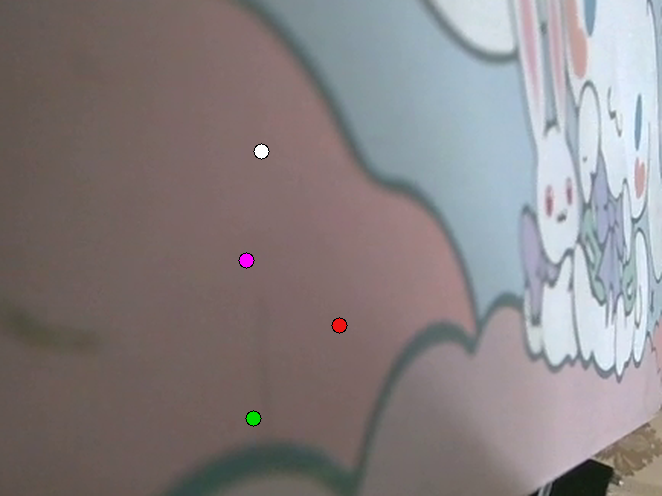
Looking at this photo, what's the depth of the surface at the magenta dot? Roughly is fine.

4 centimetres.

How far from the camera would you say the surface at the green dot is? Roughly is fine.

4 centimetres.

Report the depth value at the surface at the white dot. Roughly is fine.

4 centimetres.

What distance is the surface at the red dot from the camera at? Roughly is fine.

5 centimetres.

